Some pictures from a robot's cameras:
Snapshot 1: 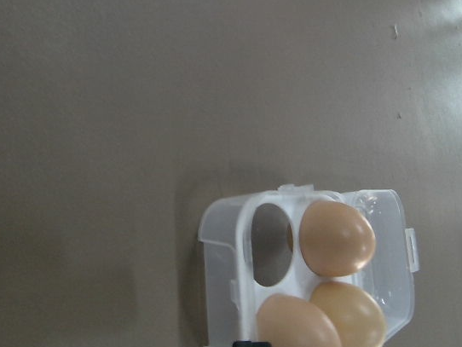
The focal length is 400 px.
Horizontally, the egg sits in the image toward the right.
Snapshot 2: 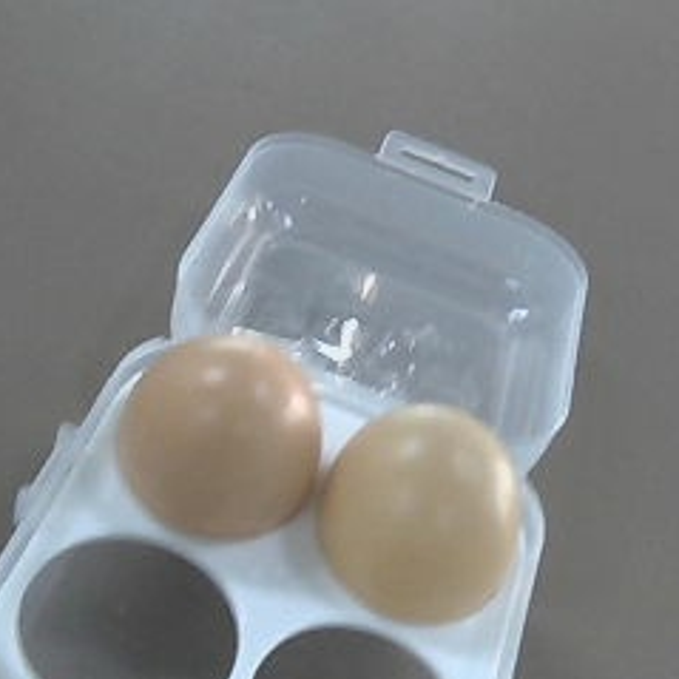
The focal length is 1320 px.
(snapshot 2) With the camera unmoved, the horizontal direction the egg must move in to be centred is right.
